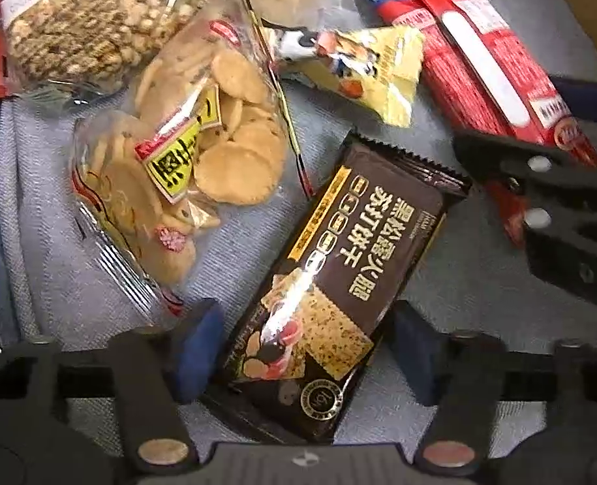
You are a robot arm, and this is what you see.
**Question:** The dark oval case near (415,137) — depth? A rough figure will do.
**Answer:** I don't see any dark oval case in this image.

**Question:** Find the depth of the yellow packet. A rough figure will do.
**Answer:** Somewhere near 169 millimetres.

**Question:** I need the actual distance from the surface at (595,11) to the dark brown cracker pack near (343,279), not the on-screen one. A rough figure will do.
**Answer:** 206 millimetres

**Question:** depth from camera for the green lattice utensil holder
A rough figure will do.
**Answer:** I don't see the green lattice utensil holder anywhere in the frame.

